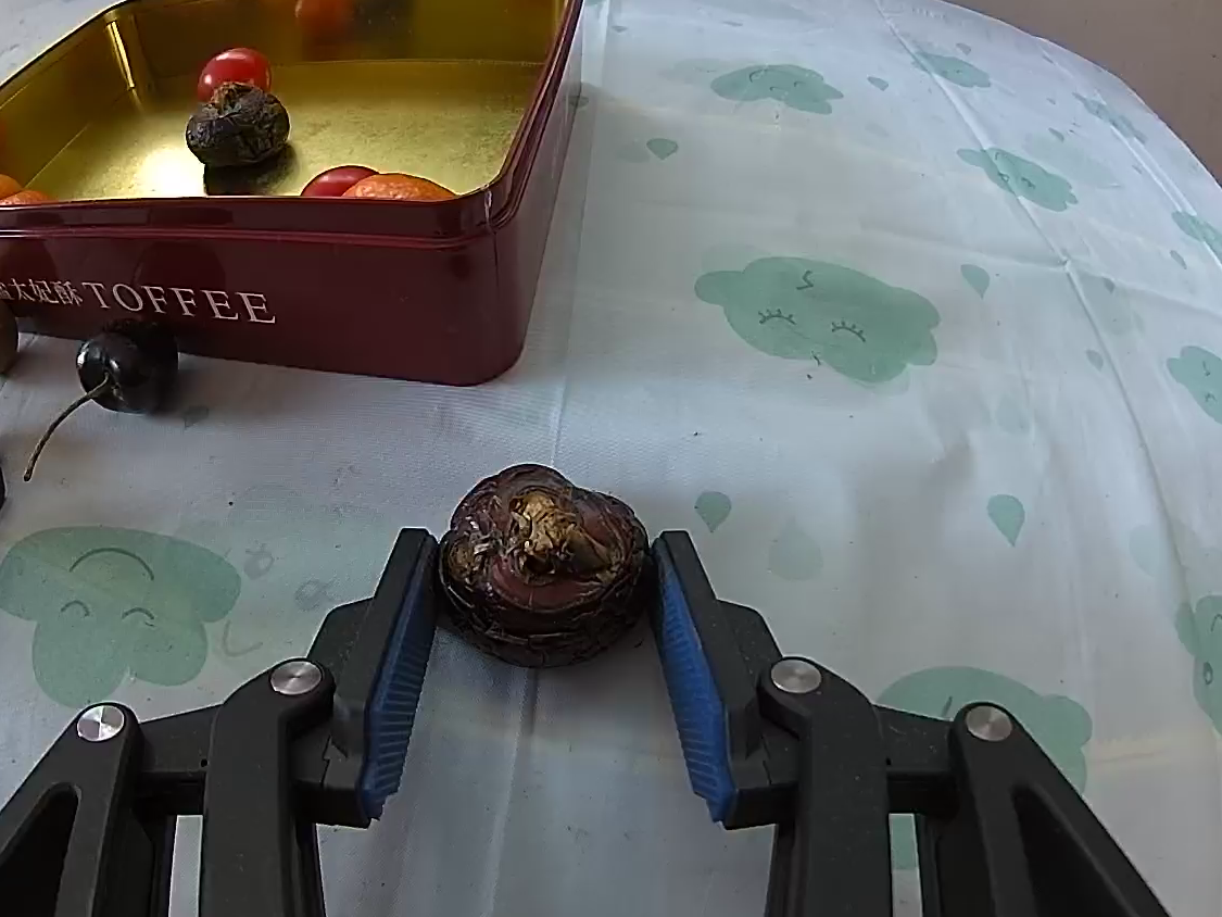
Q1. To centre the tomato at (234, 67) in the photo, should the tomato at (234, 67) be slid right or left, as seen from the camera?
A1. right

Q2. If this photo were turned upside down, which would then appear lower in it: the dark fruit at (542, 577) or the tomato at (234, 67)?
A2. the tomato

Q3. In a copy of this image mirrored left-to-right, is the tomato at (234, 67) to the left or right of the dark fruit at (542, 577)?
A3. right

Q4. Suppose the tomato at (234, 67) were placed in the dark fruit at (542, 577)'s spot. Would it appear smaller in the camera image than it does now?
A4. no

